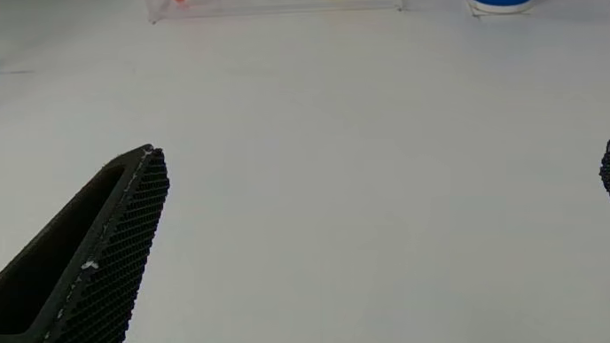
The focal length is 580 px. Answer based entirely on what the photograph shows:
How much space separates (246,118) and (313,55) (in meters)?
0.100

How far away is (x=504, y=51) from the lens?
0.456 metres

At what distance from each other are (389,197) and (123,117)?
0.206 metres

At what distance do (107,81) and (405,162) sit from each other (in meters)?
0.250

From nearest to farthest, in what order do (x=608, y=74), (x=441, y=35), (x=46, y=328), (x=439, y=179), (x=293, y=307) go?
(x=46, y=328) < (x=293, y=307) < (x=439, y=179) < (x=608, y=74) < (x=441, y=35)

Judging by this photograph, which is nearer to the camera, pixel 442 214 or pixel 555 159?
pixel 442 214

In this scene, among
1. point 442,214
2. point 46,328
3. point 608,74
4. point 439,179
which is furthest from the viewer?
point 608,74

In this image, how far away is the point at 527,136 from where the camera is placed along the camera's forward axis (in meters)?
0.365

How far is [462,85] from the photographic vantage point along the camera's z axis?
16.57 inches

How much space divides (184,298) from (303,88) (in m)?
0.203

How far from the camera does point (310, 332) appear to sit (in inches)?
10.23

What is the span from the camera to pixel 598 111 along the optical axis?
1.248ft

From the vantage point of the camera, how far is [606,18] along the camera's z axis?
493mm

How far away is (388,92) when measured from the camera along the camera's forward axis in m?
0.419

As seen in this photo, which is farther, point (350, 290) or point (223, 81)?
point (223, 81)

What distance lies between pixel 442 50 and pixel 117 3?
0.335 m

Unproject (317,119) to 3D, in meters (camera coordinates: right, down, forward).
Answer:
(0.009, -0.036, 0.398)

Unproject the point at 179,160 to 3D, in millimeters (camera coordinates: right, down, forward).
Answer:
(-79, -7, 373)

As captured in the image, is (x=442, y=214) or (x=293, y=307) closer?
(x=293, y=307)

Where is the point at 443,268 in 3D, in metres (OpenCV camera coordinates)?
(0.069, 0.048, 0.284)

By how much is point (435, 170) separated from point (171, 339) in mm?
178

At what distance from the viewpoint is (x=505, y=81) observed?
41.9 centimetres

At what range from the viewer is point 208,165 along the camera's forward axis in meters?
0.367
